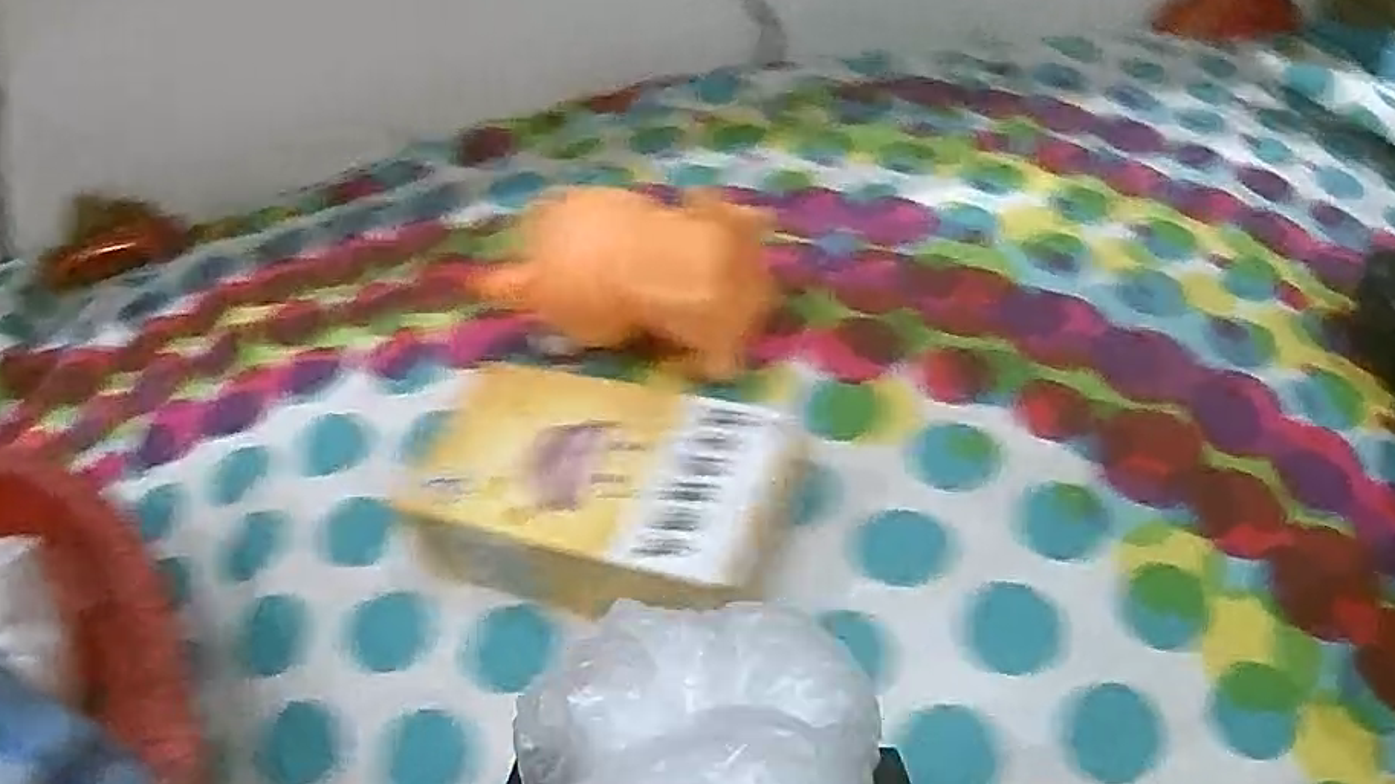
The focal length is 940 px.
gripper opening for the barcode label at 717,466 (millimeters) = 24
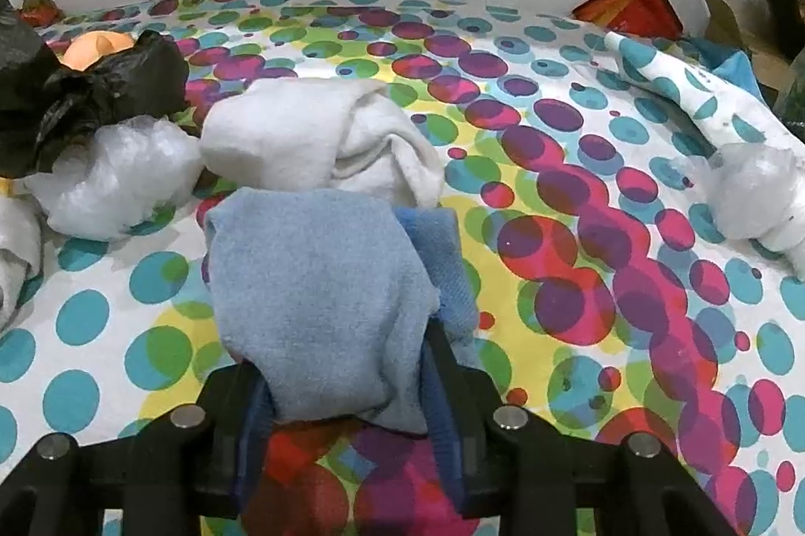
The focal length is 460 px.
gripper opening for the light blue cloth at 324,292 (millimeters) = 52
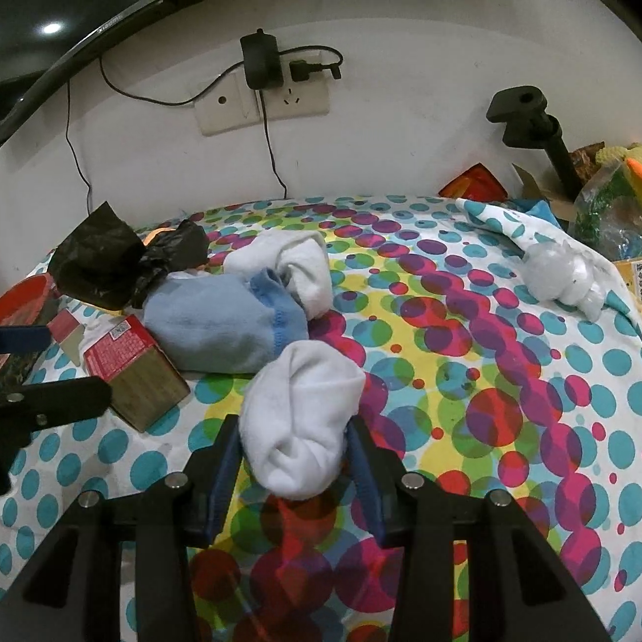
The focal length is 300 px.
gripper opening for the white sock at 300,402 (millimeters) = 38
